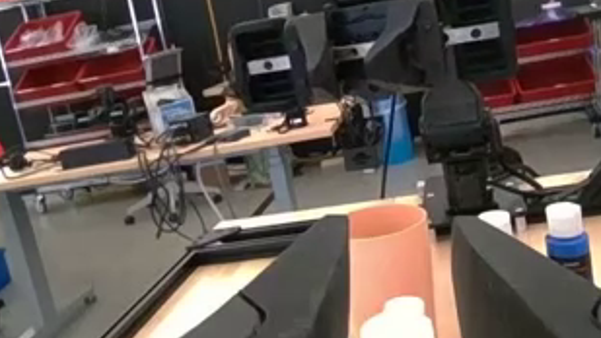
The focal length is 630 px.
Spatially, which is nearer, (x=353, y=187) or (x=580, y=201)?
(x=580, y=201)

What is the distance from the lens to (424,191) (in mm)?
882

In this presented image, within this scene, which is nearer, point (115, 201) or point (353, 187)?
point (353, 187)

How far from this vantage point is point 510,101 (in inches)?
187.19

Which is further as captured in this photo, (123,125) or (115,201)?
(115,201)

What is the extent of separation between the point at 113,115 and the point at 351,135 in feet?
2.96

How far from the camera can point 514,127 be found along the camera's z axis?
494.2 centimetres

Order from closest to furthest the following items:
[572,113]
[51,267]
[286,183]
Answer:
[286,183], [51,267], [572,113]

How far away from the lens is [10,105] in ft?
17.39

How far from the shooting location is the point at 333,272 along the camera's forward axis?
84 mm

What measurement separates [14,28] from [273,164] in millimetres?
3697

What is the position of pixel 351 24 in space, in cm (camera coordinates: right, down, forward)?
(3.4, -9.7, 41.5)

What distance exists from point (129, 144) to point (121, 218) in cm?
239.1

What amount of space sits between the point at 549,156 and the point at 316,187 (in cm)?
157.8

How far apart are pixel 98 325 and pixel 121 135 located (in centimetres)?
94.5

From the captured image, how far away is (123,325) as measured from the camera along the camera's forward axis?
674 mm

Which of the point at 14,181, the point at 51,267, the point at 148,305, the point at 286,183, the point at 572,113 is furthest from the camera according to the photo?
the point at 572,113

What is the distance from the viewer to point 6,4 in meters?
5.13

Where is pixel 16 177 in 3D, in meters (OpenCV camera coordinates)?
(-1.035, 0.029, 2.381)

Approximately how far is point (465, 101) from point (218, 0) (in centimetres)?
456.3

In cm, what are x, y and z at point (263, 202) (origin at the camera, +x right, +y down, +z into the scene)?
(-23.1, 21.6, 411.6)

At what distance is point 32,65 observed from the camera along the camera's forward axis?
5143 mm

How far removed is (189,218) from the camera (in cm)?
413.1
